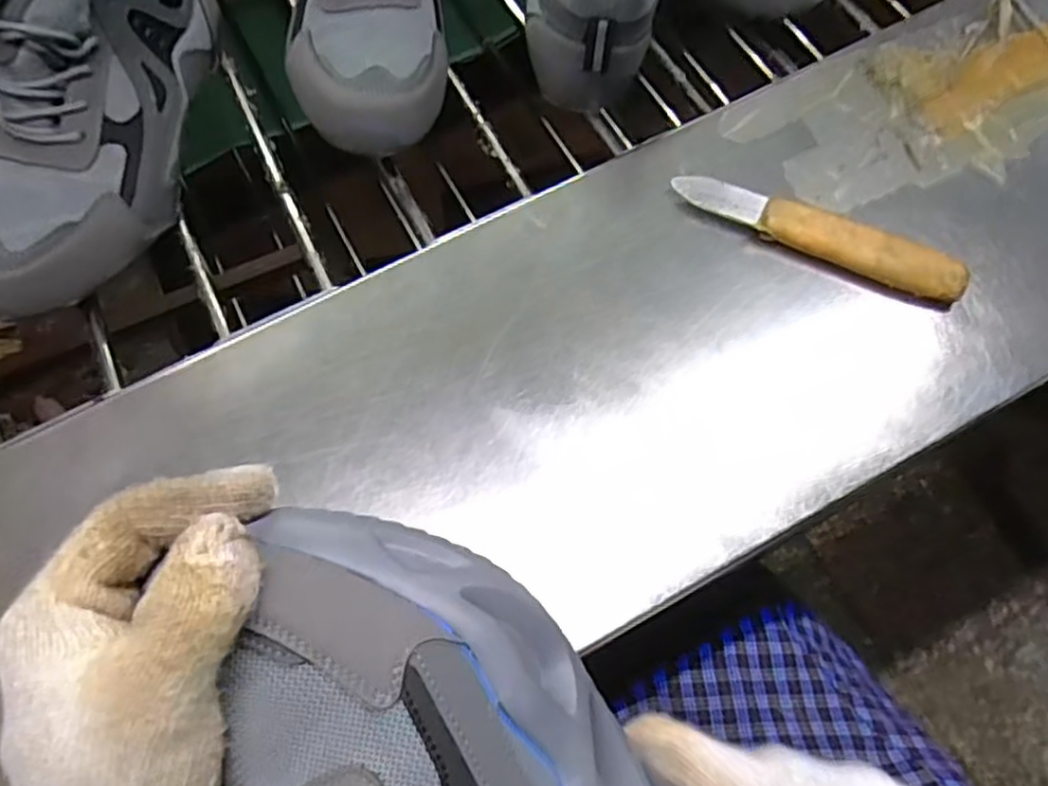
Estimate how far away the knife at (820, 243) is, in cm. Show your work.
Edge pixels: (670, 181), (966, 288)
Real size across the view ≈ 17.6 cm
Size in the image = √((966 − 670)² + (288 − 181)²) = 315 px
Focal length ≈ 730 px
Depth = focal length × real size ÷ size in the image = 730 × 17.6 ÷ 315 = 40.8 cm
